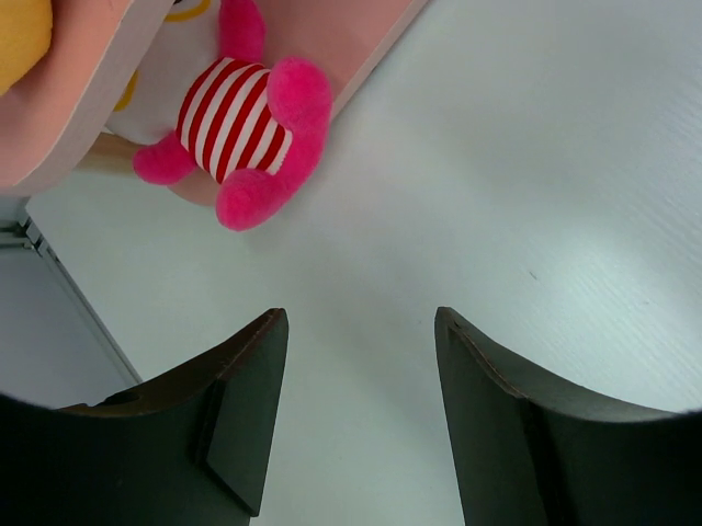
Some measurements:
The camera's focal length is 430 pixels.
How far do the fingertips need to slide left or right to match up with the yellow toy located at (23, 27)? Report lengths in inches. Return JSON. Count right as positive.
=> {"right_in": -4.7}
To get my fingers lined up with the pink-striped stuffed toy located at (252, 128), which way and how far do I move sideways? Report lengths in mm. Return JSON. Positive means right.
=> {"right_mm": -67}
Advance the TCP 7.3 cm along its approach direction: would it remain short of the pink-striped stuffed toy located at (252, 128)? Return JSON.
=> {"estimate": true}
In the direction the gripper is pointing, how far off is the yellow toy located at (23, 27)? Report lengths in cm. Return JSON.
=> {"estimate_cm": 7.7}
